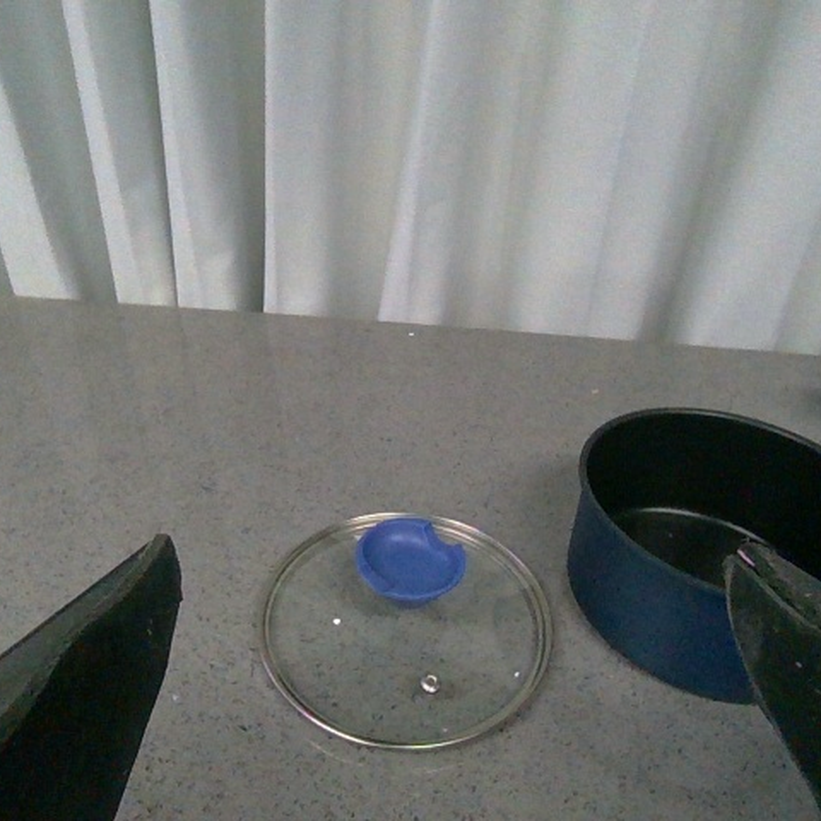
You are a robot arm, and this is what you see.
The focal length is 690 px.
### I'd like to know the width of the lid at pixel (387, 666). No need to be exact. Spell it out.
one hundred eighteen millimetres

### Give the true size of the lid at pixel (387, 666) along its longest axis. No need to be exact. Spell it out.
one hundred sixty-six millimetres

### Compute the depth of the lid at pixel (387, 666) in camera coordinates. No need to be exact. Spell it out.
three hundred seventy-three millimetres

